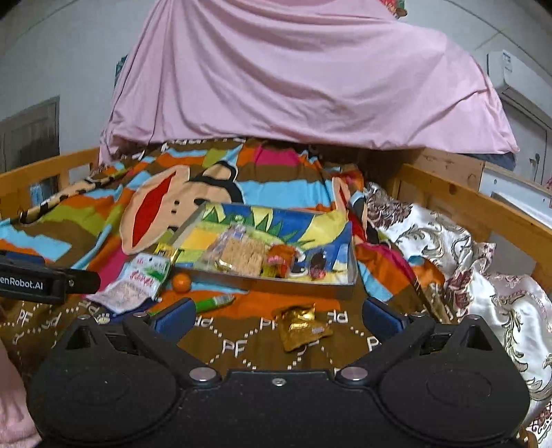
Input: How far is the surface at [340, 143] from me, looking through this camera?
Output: 29.3 in
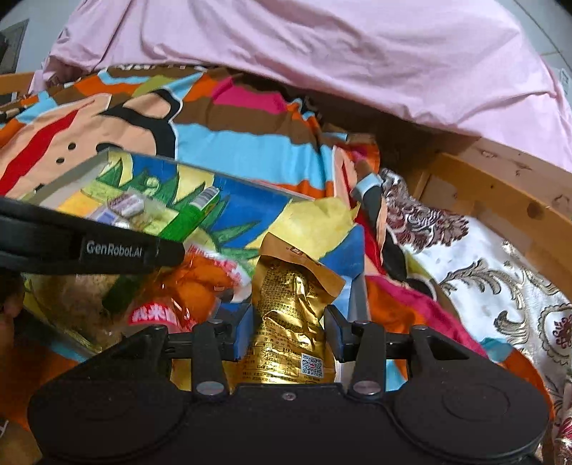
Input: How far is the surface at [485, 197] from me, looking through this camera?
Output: 13.8 in
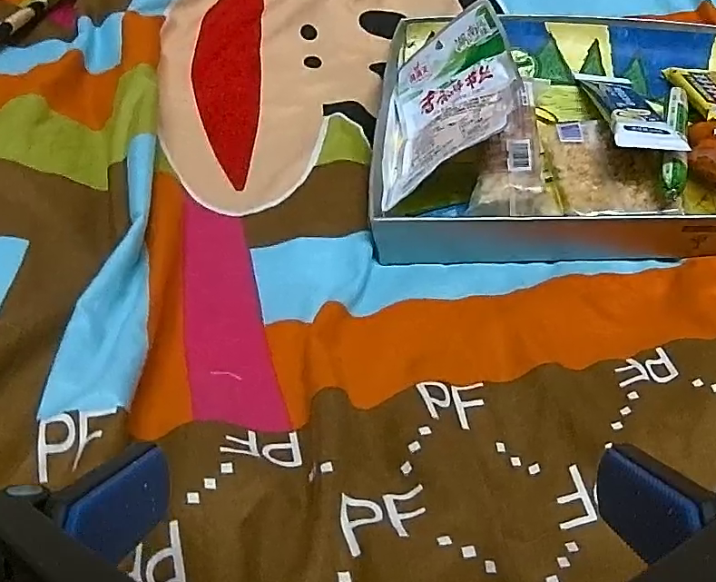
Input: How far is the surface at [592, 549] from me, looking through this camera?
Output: 8.6 in
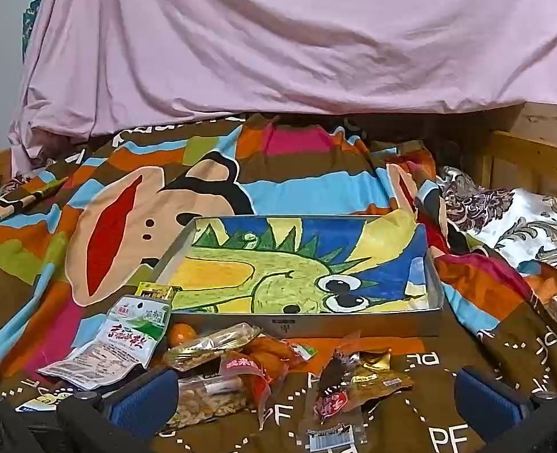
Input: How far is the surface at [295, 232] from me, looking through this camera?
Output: 25.7 in
